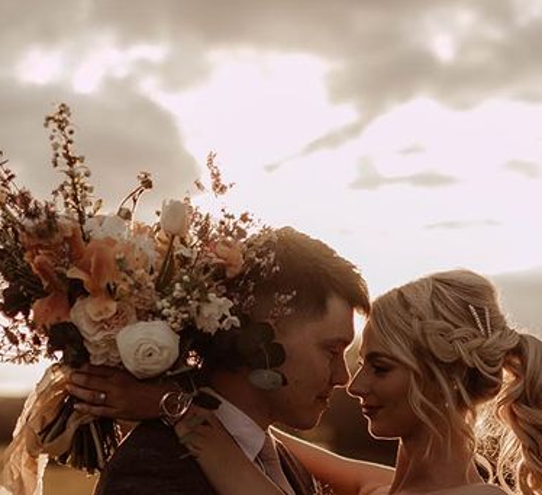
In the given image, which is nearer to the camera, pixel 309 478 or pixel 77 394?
pixel 77 394

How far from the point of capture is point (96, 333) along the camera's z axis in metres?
3.07

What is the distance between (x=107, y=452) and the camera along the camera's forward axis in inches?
136

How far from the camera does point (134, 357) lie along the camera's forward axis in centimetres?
296

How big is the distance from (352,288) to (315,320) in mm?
181

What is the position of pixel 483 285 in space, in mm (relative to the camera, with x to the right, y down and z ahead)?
(692, 122, 3883)

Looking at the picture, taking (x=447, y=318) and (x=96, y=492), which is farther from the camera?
(x=447, y=318)

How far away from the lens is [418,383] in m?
3.71

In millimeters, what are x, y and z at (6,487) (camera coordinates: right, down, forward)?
(-826, 748, 3759)

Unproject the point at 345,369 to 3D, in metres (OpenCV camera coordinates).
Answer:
(0.23, 0.37, 3.66)

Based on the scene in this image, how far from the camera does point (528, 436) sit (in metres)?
3.89

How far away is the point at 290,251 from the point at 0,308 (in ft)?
2.75

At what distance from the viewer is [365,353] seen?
3790 millimetres

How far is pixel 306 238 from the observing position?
3.61 meters

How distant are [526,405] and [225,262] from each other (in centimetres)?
128

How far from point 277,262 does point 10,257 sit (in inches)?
29.6

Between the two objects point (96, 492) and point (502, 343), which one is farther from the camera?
point (502, 343)

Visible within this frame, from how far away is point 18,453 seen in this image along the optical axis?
3.64 metres

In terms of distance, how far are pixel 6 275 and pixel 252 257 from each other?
0.66m

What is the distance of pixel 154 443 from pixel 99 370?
0.81ft

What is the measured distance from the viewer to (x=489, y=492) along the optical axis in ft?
11.1
